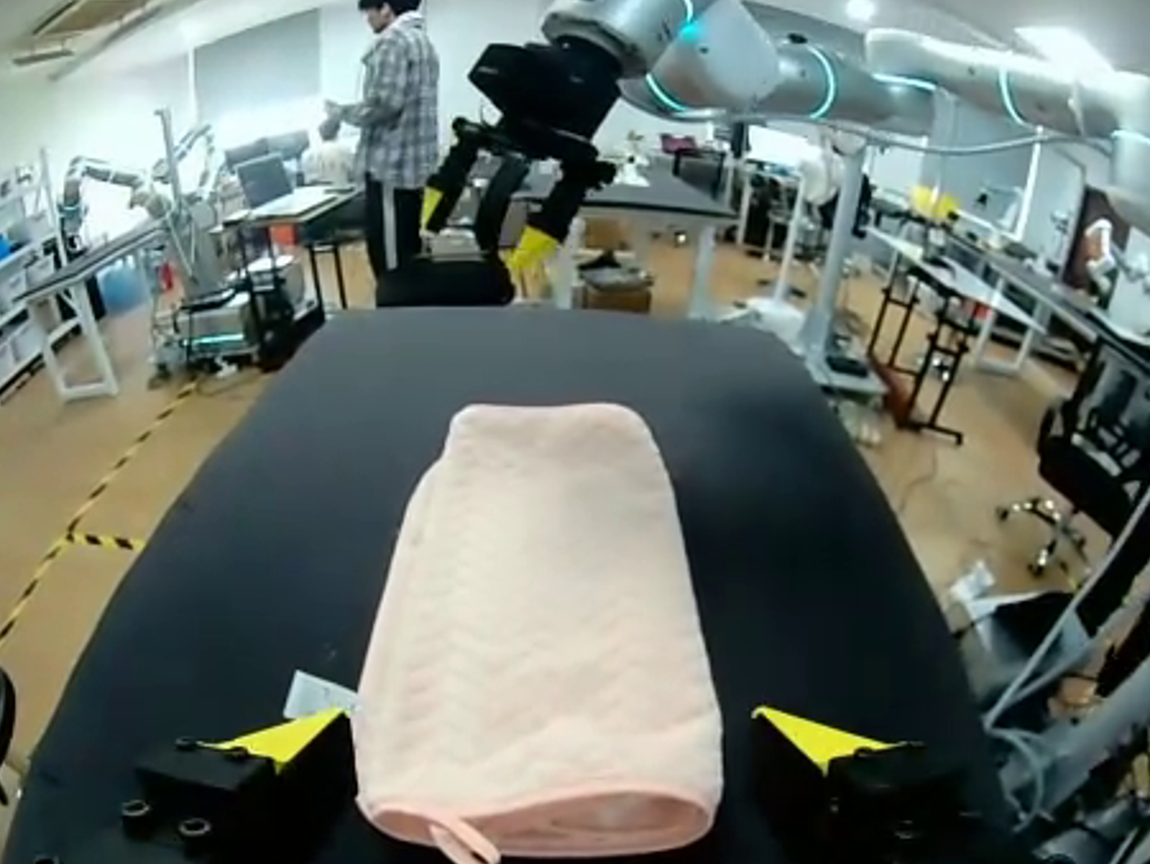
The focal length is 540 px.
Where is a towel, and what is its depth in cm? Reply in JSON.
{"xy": [535, 717], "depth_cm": 26.4}
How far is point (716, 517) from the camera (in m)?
0.420
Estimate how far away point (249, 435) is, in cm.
49.5
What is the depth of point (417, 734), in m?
0.255
